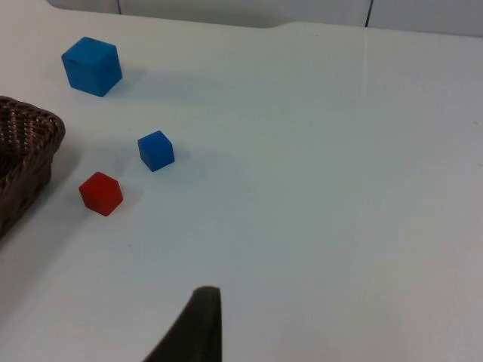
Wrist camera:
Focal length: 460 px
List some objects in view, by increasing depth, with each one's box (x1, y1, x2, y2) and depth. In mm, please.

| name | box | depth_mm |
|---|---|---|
| red cube | [79, 172, 123, 216] | 463 |
| brown wicker basket | [0, 96, 65, 238] | 479 |
| small blue cube | [137, 130, 174, 172] | 504 |
| small blue cube | [62, 37, 122, 97] | 566 |

